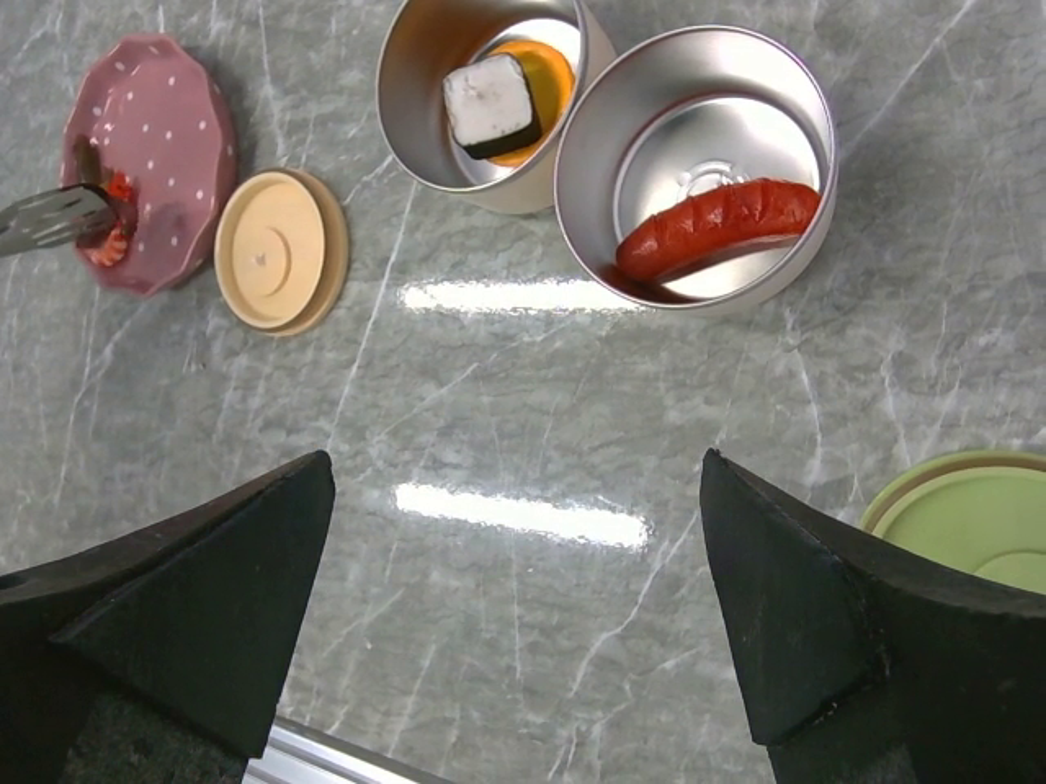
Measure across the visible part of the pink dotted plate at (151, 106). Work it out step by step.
Actual span ≈ 19.1 cm
Edges: (147, 35), (147, 294)
Span in the image = 294 − 35 = 259 px
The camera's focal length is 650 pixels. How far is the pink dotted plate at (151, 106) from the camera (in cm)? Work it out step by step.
Depth = focal length × actual span ÷ span in the image = 650 × 19.1 ÷ 259 = 47.9 cm
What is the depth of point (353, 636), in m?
0.435
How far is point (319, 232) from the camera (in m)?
0.414
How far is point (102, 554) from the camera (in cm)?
8.8
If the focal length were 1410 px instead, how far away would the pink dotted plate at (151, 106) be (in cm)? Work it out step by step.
Depth = focal length × actual span ÷ span in the image = 1410 × 19.1 ÷ 259 = 104.0 cm
